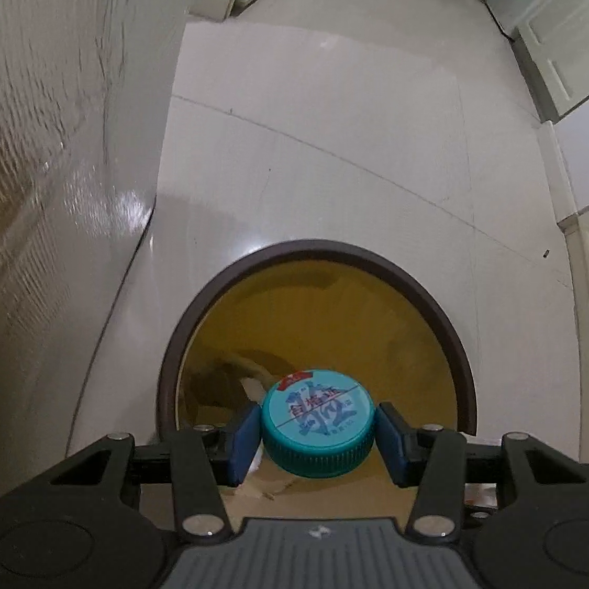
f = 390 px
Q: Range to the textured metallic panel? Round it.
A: 4 in.
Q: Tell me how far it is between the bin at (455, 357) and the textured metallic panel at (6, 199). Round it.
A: 13 in
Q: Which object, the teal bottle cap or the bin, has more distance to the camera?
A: the bin
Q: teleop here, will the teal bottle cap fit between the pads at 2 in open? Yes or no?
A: yes
